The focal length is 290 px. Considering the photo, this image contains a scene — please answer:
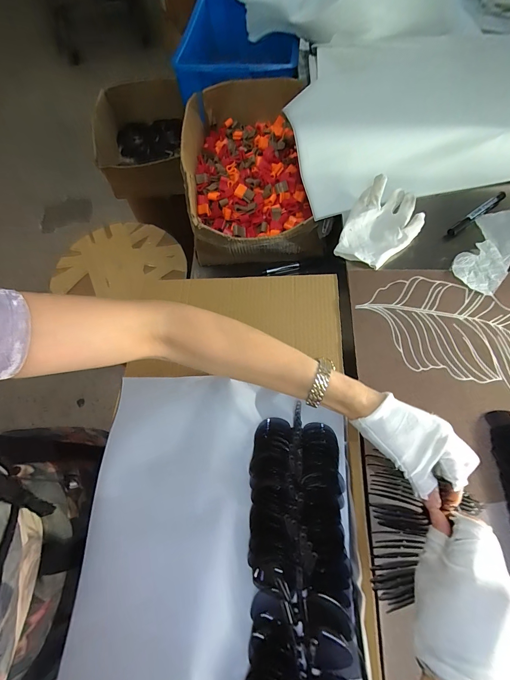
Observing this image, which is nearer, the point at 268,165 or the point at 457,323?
the point at 457,323

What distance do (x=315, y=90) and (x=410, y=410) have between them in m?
0.639

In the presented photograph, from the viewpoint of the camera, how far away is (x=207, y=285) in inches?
19.19

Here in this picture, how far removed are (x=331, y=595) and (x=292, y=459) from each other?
0.460 ft

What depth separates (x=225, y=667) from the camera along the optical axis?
287 mm

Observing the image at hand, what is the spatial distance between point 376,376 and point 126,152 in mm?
1229

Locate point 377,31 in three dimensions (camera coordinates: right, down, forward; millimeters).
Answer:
(278, -695, 688)

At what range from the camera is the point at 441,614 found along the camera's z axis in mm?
218

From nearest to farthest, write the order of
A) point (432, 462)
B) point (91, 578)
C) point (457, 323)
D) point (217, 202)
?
1. point (432, 462)
2. point (91, 578)
3. point (457, 323)
4. point (217, 202)

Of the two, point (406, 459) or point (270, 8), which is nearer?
point (406, 459)

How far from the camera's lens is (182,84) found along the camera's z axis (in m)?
0.788

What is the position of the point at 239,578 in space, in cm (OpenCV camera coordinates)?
(-1.7, 26.7, 32.2)

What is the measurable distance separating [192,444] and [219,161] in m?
0.651

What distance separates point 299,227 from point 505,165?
0.383m

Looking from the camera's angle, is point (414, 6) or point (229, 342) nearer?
point (229, 342)

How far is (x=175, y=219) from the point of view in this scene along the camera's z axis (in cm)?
106.1

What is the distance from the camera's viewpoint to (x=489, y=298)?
17.45 inches

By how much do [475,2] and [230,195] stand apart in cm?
95.8

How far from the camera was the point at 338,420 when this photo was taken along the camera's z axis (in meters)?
0.381

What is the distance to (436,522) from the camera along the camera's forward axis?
0.260 metres

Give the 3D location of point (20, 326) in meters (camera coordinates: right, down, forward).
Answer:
(-0.156, -0.009, 0.196)

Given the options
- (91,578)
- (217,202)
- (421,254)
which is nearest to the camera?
(91,578)

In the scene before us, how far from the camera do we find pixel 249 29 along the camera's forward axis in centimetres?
89.3
